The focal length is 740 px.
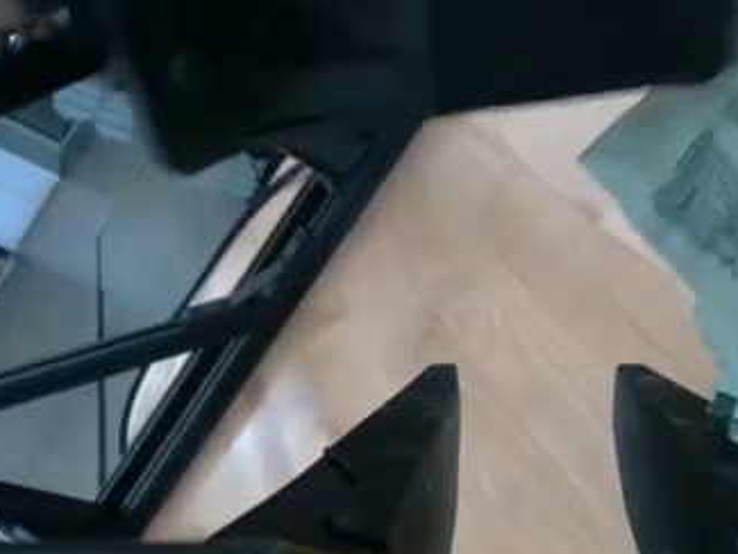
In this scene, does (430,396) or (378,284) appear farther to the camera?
(378,284)

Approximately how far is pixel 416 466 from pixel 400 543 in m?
0.011

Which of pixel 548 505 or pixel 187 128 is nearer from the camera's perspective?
pixel 187 128

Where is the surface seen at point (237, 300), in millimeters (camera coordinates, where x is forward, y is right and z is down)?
(547, -92, 17)

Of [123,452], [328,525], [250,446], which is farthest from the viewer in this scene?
[123,452]

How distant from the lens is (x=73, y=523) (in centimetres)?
58.7

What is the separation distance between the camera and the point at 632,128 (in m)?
0.089

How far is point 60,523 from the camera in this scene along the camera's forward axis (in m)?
0.583

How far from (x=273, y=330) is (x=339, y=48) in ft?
1.535

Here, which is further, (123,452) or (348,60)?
(123,452)

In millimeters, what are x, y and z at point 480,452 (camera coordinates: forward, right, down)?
(345, 53, 83)

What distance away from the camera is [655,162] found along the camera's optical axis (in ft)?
0.284

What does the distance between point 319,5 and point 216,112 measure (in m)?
0.024

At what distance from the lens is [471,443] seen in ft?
1.157

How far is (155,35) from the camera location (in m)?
0.100

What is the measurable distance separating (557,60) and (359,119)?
1.18 inches

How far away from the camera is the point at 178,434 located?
0.582 meters

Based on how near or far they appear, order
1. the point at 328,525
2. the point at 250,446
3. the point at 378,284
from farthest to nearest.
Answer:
the point at 250,446 > the point at 378,284 > the point at 328,525

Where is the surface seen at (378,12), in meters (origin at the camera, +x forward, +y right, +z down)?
(0.094, 0.001, -0.034)

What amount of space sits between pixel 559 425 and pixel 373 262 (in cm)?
21.2

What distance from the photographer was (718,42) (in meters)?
0.077

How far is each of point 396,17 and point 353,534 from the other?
0.063m

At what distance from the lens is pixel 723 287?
7.9cm
